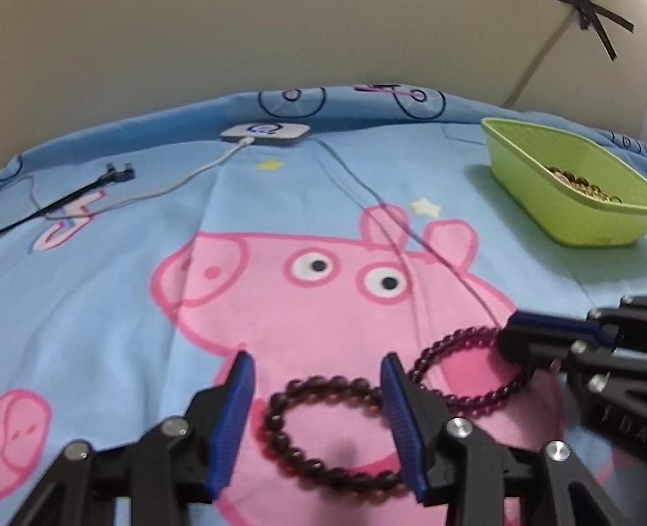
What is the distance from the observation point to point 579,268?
204mm

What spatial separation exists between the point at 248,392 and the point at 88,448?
2.22 inches

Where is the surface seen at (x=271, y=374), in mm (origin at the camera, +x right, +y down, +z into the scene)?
(-24, 52, 153)

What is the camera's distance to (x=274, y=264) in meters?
0.210

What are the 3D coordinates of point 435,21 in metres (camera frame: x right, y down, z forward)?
(0.143, -0.311, 0.343)

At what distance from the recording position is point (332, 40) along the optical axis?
1.164ft

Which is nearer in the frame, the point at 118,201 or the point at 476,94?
the point at 118,201

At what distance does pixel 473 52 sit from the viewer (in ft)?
1.216

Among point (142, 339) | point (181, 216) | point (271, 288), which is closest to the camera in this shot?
point (142, 339)

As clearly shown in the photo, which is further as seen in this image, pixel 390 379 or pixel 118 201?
pixel 118 201

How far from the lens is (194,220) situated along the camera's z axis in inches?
9.71

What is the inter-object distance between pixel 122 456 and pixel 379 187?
0.861 ft

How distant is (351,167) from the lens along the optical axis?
1.015 feet

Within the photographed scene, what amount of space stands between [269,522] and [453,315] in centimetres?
13.8

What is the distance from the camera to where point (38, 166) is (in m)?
0.358

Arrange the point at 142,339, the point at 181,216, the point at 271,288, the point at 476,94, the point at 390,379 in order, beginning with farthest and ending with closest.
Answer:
the point at 476,94 > the point at 181,216 > the point at 271,288 > the point at 142,339 > the point at 390,379

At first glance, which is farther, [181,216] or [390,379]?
[181,216]

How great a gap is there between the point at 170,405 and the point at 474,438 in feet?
0.421

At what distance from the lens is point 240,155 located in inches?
13.24

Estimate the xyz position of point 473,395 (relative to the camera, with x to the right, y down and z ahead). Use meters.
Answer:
(0.071, 0.061, 0.141)

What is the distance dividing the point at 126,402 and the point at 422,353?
14.7cm

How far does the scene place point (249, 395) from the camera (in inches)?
4.16

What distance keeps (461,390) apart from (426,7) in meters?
0.430
